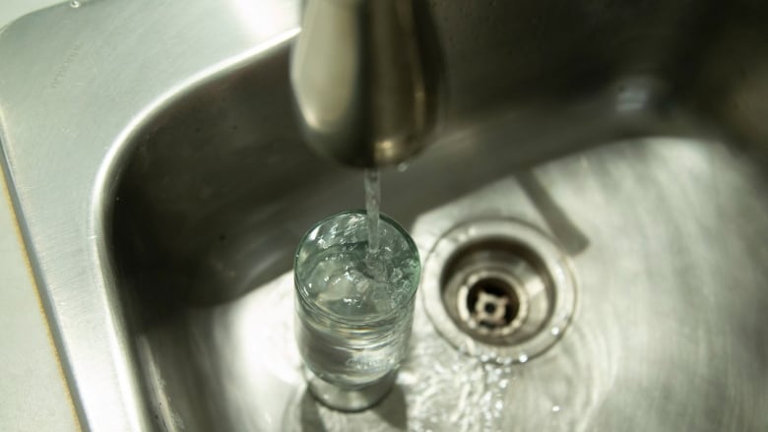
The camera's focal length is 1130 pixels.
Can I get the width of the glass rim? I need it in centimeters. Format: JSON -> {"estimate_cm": 7.8}
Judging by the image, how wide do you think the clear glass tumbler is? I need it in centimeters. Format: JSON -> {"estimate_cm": 7.3}
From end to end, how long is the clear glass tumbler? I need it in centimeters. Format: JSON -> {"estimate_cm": 12.5}
